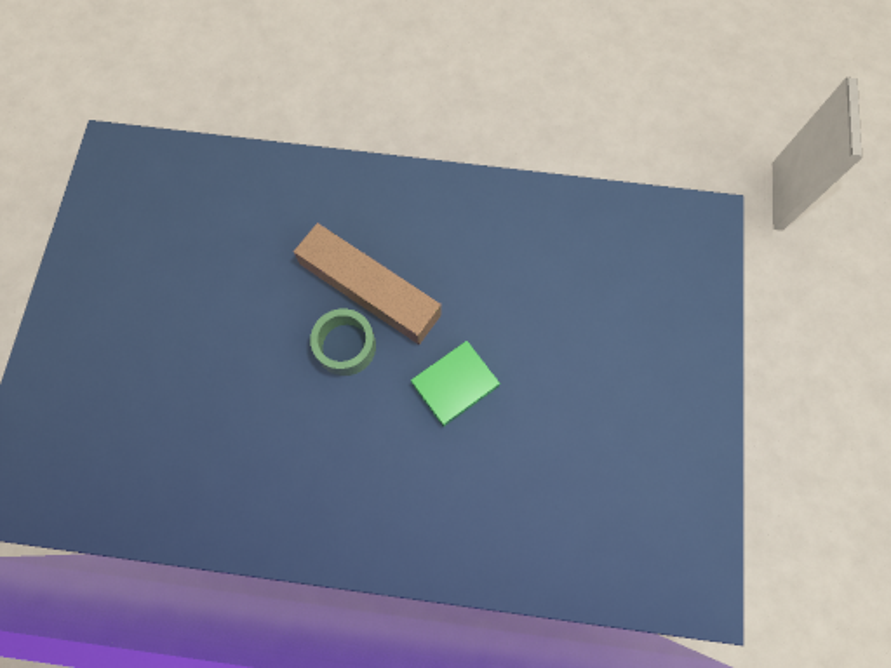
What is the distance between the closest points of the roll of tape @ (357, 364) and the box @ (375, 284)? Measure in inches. 0.8
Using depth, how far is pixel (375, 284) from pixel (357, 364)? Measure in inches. 5.2
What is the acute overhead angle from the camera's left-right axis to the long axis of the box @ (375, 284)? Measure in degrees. 35
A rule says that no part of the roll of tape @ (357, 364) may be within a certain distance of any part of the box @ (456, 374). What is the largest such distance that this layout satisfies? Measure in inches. 3.0
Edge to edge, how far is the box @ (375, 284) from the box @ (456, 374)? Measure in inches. 1.8
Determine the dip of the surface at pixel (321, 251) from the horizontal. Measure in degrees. 0
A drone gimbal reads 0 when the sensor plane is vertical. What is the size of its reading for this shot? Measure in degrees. 73
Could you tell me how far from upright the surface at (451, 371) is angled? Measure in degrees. 90
